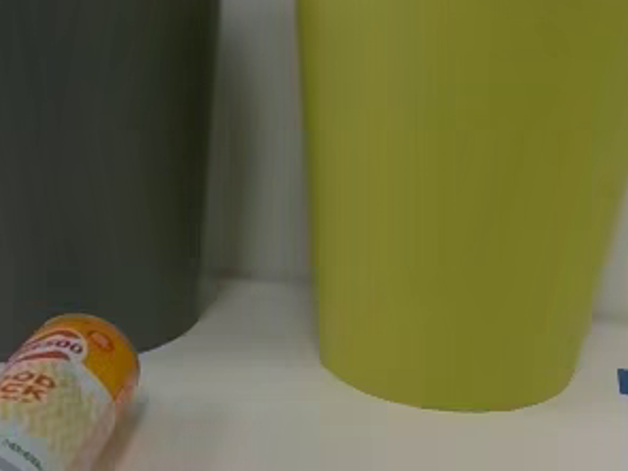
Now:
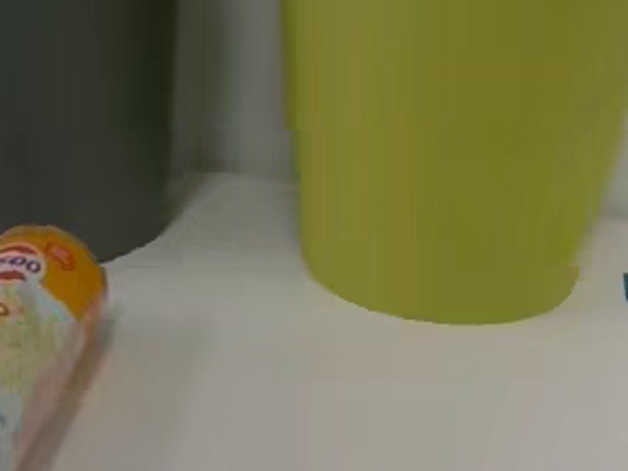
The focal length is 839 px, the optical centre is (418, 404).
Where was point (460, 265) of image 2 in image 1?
[464, 356]
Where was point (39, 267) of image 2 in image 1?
[81, 349]
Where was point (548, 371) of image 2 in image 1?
[546, 453]
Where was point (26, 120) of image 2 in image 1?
[76, 225]
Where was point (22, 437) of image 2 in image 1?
out of view
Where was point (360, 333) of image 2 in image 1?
[371, 418]
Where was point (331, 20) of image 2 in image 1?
[349, 139]
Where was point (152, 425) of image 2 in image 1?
out of view
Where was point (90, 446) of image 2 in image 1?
out of view
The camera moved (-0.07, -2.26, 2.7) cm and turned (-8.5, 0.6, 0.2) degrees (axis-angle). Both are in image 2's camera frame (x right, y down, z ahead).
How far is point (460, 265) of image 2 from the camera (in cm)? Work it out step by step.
Same point in image 1: (464, 356)
Lens distortion: small
With the camera's turn undone = (464, 356) rotated by (8.5, -0.6, -0.2) degrees = (456, 229)
Parallax in y = 229 - 265 = -36 px
Pixels from centre = 229 - 404 = -175 px
Depth = (focal length * move down - pixels from centre * move ahead) / parallax = (839 * (-2.26) - (-175) * 2.7) / (-36) = (-1896.14 - (-472.5)) / (-36) = -1423.64 / (-36) = 39.5 cm
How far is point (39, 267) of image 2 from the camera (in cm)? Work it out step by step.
Same point in image 1: (81, 349)
Lens distortion: small
With the camera's turn undone = (81, 349) rotated by (8.5, -0.6, -0.2) degrees = (63, 223)
Parallax in y = 223 - 267 = -44 px
Pixels from centre = 223 - 404 = -181 px
Depth = (focal length * move down - pixels from centre * move ahead) / parallax = (839 * (-2.26) - (-181) * 2.7) / (-44) = (-1896.14 - (-488.7)) / (-44) = -1407.44 / (-44) = 32.0 cm
